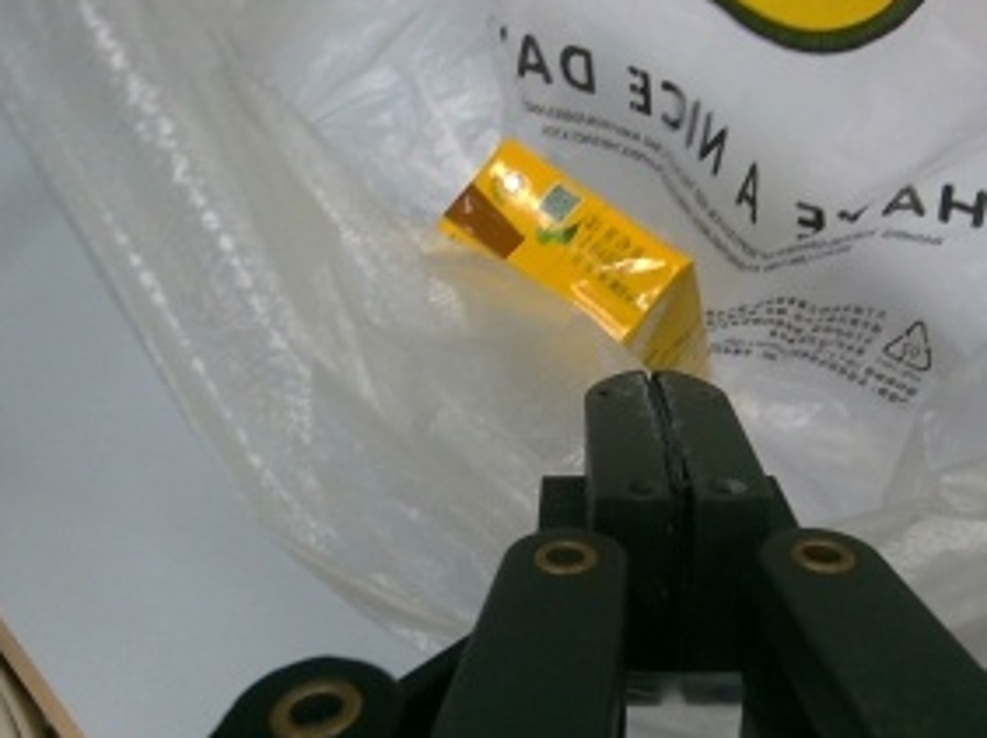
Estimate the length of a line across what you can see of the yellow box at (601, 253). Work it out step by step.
Real span ≈ 2.6 cm
Edges: (570, 301), (626, 216)
Span in pixels = √((626 − 570)² + (301 − 216)²) = 102 px
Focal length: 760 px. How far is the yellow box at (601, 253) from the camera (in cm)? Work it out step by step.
Depth = focal length × real span ÷ span in pixels = 760 × 2.6 ÷ 102 = 19.4 cm
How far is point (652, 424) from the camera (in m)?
0.096
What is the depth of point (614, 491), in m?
0.081
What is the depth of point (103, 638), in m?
0.307
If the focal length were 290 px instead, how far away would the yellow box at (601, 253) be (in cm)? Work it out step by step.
Depth = focal length × real span ÷ span in pixels = 290 × 2.6 ÷ 102 = 7.4 cm
